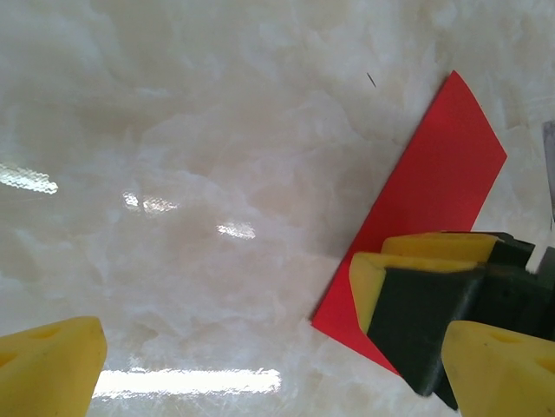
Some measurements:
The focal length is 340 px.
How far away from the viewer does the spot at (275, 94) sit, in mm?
174
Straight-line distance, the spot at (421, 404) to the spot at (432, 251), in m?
0.149
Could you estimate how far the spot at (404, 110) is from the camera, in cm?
21.6
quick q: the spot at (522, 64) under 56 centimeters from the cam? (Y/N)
Y
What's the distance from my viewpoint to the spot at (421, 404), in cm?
25.7
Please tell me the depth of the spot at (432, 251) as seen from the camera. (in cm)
18.1
